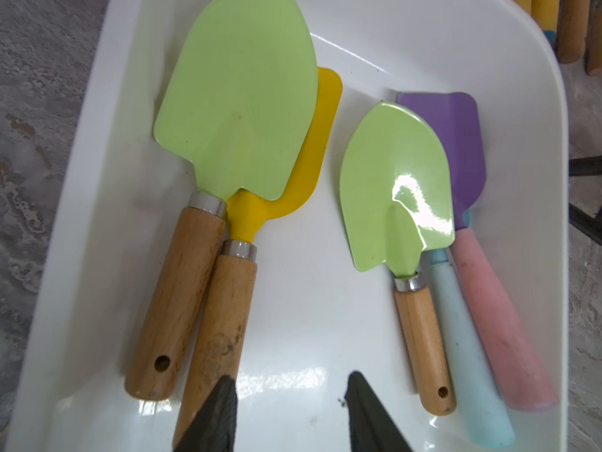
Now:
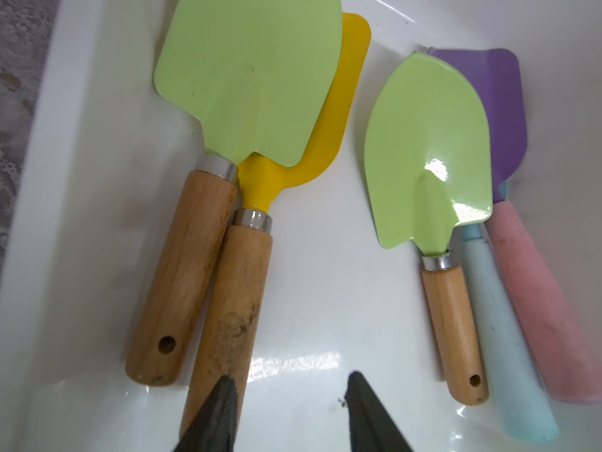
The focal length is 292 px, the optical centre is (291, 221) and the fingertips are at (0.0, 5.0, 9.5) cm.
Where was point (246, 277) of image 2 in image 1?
[233, 301]
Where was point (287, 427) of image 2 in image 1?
[274, 438]
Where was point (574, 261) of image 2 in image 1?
[526, 282]
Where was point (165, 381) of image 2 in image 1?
[160, 396]
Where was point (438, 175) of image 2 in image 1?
[405, 205]
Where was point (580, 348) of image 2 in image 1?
[529, 360]
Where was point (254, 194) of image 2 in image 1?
[241, 226]
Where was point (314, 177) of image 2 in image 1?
[294, 209]
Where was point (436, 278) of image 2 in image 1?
[406, 298]
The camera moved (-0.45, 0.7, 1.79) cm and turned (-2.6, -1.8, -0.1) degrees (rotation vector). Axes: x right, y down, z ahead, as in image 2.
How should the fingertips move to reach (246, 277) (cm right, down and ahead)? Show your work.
Match in image 1: (233, 301)
Lens distortion: small
Without the rotation = (233, 301) rotated by (2.6, 1.8, 0.1) degrees = (243, 286)
Parallax in y = 286 − 277 = 9 px, too small to triangulate
Depth by eye ≈ 11.9 cm
Right of the camera ≈ -1.8 cm
Down from the camera ≈ 2.1 cm
Offset = (right, down, depth) − fingertips = (-1.8, 2.1, 11.9) − (0.0, 5.0, 9.5) = (-1.8, -2.9, 2.4) cm
If I closed now, would that point be between the fingertips? no
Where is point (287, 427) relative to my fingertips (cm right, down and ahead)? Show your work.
Match in image 1: (274, 438)
Lens distortion: small
Without the rotation = (274, 438) rotated by (2.6, 1.8, 0.1) degrees = (283, 418)
Parallax in y = 418 − 427 = -9 px, too small to triangulate
Depth by eye ≈ 14.7 cm
Right of the camera ≈ -0.2 cm
Down from the camera ≈ 9.7 cm
Offset = (right, down, depth) − fingertips = (-0.2, 9.7, 14.7) − (0.0, 5.0, 9.5) = (-0.2, 4.7, 5.2) cm
If I closed now, would that point be between the fingertips? no
